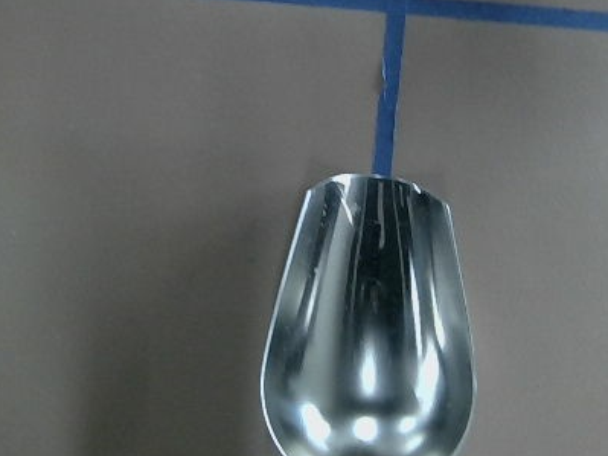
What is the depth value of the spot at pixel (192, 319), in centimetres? roughly 36.3 centimetres
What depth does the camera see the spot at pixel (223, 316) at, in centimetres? roughly 36.2 centimetres
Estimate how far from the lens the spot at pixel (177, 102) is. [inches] roughly 14.3 inches
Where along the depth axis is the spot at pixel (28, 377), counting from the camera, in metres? roughly 0.366 metres
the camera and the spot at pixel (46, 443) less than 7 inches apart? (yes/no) no
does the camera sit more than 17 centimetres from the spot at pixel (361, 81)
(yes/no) yes
